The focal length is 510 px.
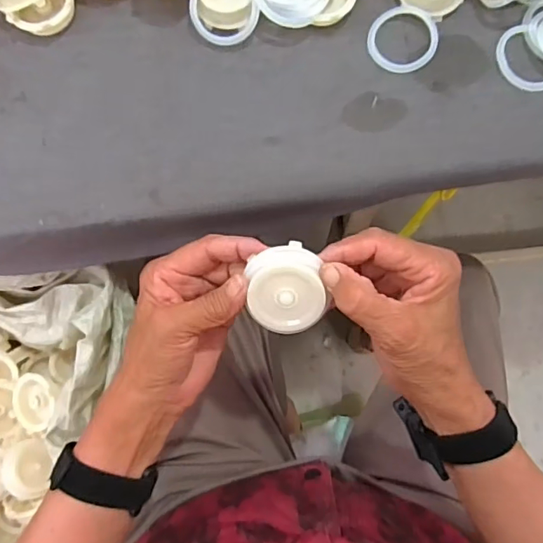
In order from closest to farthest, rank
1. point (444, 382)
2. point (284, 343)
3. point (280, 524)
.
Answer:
point (444, 382) → point (280, 524) → point (284, 343)

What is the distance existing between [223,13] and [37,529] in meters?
0.415

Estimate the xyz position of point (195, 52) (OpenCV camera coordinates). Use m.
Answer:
(-0.064, -0.187, 0.441)

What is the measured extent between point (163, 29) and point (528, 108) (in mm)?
317

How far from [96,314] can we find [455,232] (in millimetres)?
857

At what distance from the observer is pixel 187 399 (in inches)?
13.69

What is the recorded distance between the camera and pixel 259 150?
1.389 ft

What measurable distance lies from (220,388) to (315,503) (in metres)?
0.149

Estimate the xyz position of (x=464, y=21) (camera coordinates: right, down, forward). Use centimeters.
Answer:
(16.6, -21.3, 43.6)

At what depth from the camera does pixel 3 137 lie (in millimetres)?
432

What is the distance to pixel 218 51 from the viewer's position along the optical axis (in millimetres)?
440

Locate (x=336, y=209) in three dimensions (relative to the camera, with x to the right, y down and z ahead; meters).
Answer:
(0.056, -0.052, 0.431)

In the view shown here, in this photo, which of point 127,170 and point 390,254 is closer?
point 390,254

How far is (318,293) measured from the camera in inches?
12.30

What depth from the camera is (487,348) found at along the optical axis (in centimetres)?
54.2

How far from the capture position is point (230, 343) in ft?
1.698

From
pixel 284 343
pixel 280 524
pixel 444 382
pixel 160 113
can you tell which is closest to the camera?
pixel 444 382

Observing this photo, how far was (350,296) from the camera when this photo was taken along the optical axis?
0.296m

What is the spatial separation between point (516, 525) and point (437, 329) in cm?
13.8

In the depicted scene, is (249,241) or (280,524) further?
(280,524)

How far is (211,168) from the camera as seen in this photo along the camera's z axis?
1.380ft

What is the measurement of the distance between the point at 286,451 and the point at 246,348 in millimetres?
118

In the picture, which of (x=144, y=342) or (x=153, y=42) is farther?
(x=153, y=42)
